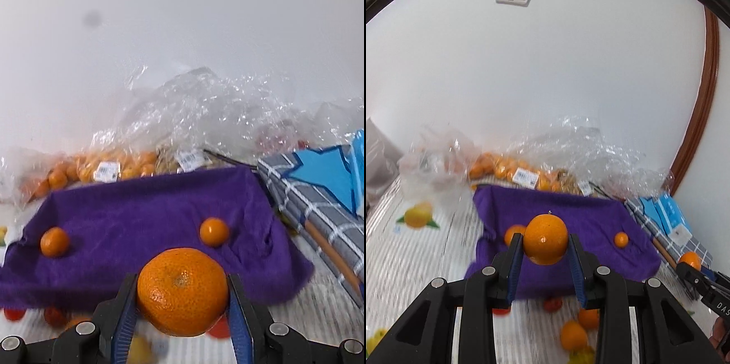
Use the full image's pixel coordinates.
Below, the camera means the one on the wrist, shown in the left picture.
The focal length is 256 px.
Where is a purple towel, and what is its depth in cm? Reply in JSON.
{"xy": [144, 215], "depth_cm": 36.1}
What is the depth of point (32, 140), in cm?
53.0
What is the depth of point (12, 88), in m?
0.448
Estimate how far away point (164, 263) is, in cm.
10.9
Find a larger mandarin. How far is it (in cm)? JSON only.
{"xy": [182, 290], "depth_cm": 9.9}
